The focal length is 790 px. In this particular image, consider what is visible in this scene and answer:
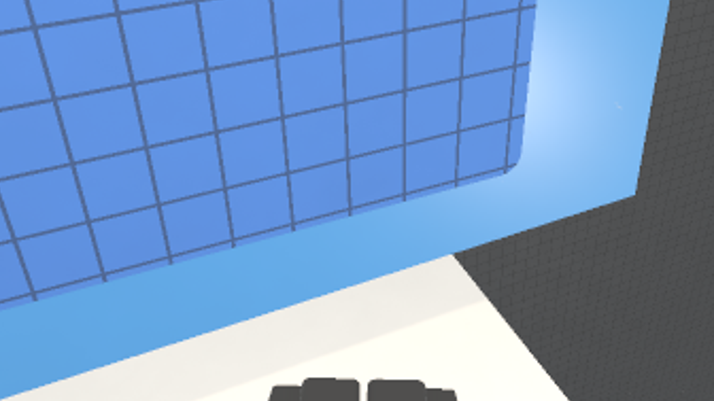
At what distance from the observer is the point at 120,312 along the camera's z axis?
42.4cm

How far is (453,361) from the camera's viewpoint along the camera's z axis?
0.788 m

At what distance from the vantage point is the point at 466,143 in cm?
45.2

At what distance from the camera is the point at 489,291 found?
69.21 inches

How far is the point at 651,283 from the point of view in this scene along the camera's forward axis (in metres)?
1.984

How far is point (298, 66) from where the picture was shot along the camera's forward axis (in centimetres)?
38.4

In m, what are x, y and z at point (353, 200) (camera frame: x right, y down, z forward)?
(-0.001, 0.000, 0.443)

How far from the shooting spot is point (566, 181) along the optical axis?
1.648 ft

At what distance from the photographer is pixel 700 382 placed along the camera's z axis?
2368 mm

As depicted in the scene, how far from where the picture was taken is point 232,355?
81.3cm
